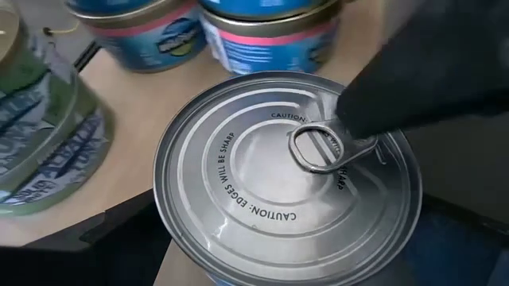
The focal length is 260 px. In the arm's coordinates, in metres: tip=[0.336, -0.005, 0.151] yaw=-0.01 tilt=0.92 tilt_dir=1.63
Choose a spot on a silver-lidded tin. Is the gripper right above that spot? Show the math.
Silver-lidded tin: pixel (277, 183)
Spot straight below the gripper: (280, 190)
Gap right in the picture ≈ -0.001 m
Gap up in the picture ≈ -0.009 m (measured in the arm's xy plane; from this camera angle, the point appears above the landing spot)
Picture right, in the arm's axes = (cos(yaw), sin(yaw)) = (cos(-0.01), sin(-0.01)) = (1.000, -0.010)
Picture up, in the arm's axes = (-sin(yaw), cos(yaw)) = (0.010, 1.000)
Move = gap right * picture right + gap up * picture up = -0.001 * (1.000, -0.010) + (-0.009) * (0.010, 1.000) = (-0.001, -0.009) m
Target = tip + move = (0.336, -0.005) + (-0.001, -0.009) = (0.335, -0.014) m
Distance to move = sqrt((-0.001)^2 + (-0.009)^2) = 0.009 m
Lined up (within 0.02 m)? 0.009 < 0.02, so yes
